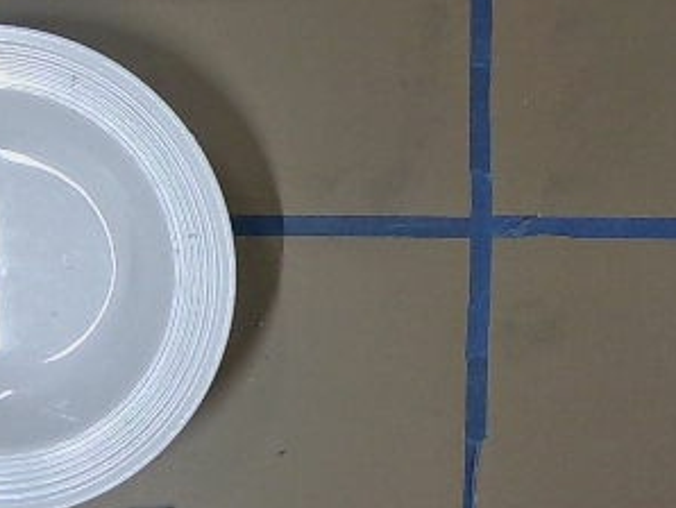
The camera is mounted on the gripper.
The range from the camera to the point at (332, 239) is 51 centimetres.
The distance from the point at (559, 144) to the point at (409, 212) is 8 centimetres.
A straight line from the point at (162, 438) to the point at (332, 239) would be 12 centimetres long.
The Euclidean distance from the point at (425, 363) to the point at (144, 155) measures 16 centimetres.
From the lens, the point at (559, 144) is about 49 centimetres away.
